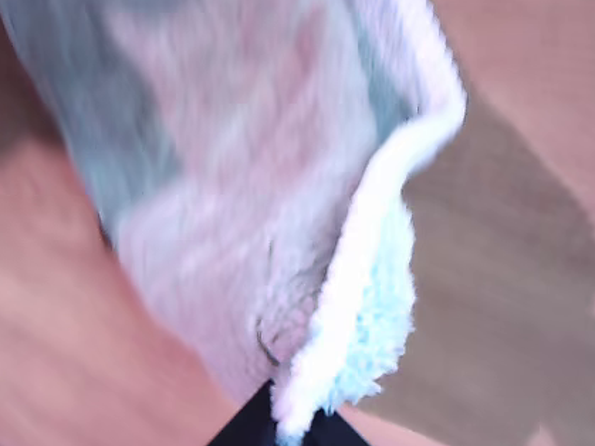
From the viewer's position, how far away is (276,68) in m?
0.243

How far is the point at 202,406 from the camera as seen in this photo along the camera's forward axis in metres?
0.249

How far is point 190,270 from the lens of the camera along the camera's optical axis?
0.255 m

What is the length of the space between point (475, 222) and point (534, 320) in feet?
0.116

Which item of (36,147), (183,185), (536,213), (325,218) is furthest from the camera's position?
(36,147)

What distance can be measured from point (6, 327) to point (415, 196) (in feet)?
0.668

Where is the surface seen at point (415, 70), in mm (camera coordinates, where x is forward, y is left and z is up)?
(221, -39, 51)

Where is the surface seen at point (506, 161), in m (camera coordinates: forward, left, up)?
(0.206, -0.065, 0.019)

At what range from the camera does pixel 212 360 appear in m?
0.248

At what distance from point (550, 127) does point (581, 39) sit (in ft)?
0.088

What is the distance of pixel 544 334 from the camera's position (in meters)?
0.196

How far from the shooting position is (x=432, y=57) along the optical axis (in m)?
0.219

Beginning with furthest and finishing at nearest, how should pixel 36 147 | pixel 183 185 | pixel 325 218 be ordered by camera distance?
pixel 36 147, pixel 183 185, pixel 325 218

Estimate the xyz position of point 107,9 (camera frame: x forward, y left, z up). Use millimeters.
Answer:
(272, 79, 88)

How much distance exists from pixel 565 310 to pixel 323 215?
8.5 cm

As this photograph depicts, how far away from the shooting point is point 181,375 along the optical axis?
25.4 centimetres

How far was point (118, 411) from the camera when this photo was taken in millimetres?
265

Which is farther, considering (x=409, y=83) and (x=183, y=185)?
(x=183, y=185)

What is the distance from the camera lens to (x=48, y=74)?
0.289 meters

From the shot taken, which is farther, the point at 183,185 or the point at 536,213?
the point at 183,185

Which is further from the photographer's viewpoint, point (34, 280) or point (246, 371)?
point (34, 280)

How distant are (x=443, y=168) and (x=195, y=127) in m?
0.101

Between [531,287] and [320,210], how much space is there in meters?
0.075
